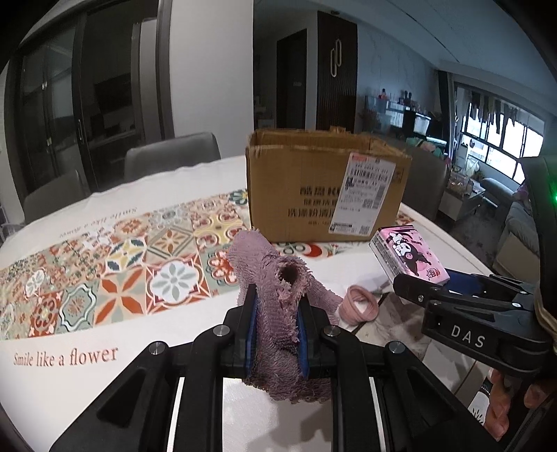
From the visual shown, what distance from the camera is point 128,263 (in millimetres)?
290

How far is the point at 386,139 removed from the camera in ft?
1.842

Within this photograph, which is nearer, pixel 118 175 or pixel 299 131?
pixel 299 131

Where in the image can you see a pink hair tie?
[359, 301]

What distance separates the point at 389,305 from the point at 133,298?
33.0cm

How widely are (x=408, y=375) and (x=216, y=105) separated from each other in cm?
159.6

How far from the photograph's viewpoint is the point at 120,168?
8.510 ft

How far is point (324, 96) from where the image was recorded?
7.306 feet

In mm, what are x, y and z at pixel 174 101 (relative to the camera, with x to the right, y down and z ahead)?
(-677, -909, 1102)

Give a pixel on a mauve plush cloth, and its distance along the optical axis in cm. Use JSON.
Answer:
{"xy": [279, 306], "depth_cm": 9.4}

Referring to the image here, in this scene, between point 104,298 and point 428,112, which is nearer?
point 104,298

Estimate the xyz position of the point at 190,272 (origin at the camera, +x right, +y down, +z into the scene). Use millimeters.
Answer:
(-119, 50, 281)

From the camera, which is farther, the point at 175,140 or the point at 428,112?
the point at 428,112

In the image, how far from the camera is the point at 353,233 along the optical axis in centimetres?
32.2

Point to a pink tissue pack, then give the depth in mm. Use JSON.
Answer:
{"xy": [407, 256], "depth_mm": 159}

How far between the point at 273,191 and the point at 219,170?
0.411 metres

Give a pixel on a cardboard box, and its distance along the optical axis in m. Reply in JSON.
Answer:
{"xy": [313, 195], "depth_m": 0.281}

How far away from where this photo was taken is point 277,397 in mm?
80

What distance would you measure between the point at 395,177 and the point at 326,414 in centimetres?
30.1

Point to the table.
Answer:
(87,376)

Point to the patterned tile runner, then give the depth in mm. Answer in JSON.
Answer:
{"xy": [122, 264], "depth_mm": 287}

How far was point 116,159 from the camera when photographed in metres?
2.495

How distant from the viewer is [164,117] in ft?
3.758
